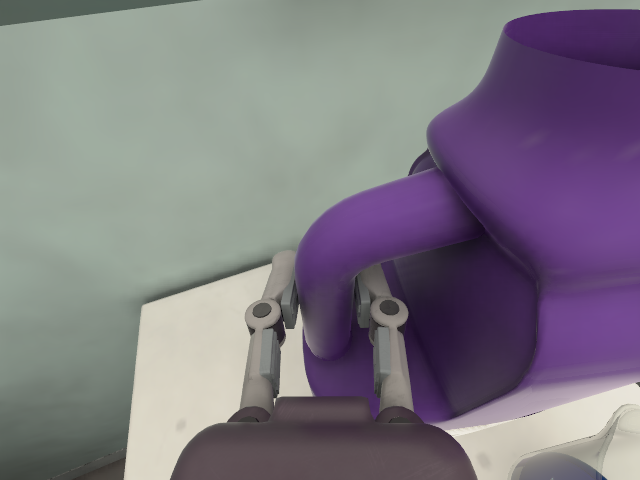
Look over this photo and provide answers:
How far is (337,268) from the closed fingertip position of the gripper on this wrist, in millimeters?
41

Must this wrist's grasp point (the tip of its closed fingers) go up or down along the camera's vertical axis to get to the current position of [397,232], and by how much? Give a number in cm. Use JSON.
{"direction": "up", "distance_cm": 1.9}

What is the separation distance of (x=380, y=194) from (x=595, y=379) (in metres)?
0.075

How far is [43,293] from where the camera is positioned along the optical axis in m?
0.367

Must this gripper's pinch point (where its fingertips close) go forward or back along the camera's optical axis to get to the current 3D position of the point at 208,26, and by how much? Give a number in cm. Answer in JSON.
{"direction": "forward", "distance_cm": 11.4}

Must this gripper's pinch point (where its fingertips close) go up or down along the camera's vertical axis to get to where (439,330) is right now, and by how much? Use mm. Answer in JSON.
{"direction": "down", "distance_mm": 19}

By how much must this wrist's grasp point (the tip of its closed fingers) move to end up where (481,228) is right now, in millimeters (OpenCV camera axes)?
(41, -20, -48)

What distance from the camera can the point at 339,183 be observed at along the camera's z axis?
1.357ft

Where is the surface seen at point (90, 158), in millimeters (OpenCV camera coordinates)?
(-238, -85, 273)

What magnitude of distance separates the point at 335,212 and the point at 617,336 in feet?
0.240

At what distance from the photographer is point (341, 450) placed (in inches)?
1.88

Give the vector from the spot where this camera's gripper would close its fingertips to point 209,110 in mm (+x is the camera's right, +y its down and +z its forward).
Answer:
(-121, -155, 161)

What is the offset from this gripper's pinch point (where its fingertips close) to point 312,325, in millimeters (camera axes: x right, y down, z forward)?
(-6, 19, -8)

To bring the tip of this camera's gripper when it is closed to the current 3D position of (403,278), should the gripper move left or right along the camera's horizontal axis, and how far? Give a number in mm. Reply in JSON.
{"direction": "right", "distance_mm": 41}

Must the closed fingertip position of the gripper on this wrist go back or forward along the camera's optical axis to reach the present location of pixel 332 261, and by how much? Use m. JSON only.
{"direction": "back", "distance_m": 0.041}

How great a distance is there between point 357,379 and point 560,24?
0.483 ft

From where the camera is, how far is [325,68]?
0.290 meters

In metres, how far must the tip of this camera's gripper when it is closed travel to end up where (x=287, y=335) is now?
0.297

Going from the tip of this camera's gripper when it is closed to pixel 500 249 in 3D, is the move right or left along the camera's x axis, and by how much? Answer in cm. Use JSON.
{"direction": "right", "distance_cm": 4.3}

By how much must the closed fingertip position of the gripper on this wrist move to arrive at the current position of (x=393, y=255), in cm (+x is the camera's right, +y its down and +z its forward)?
(1.9, -1.2, -4.2)
